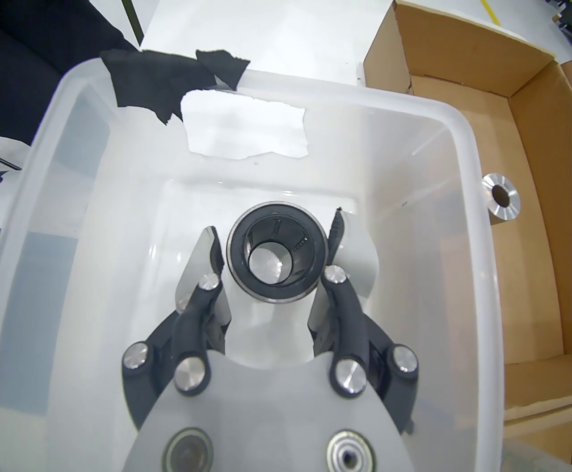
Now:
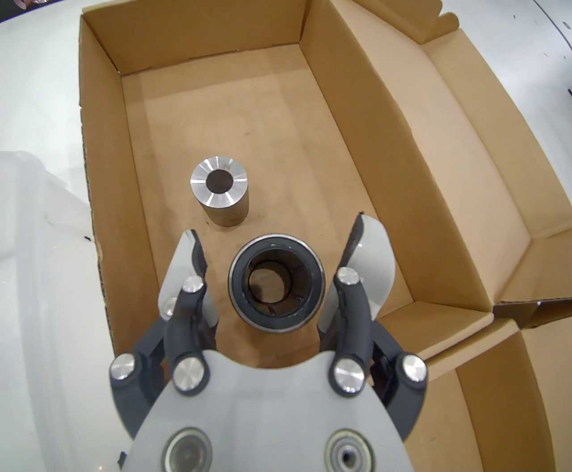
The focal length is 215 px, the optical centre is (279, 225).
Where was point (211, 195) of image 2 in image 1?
[497, 204]
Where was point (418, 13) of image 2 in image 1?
out of view
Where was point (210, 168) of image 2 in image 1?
[494, 181]
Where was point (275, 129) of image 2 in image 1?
[489, 163]
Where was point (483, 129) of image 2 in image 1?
out of view
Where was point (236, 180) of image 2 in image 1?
[512, 200]
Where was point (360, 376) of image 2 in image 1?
on the gripper
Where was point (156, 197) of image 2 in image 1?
hidden
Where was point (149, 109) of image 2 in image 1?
hidden
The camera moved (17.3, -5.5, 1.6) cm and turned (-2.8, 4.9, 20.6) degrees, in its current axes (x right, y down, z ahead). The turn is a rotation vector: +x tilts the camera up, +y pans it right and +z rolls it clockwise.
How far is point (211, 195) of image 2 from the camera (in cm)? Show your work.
Match in image 1: (497, 204)
Lens distortion: too large to triangulate
Depth ≈ 13.8 cm
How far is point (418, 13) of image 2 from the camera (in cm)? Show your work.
Match in image 1: out of view, so can't triangulate
Depth ≈ 23.3 cm
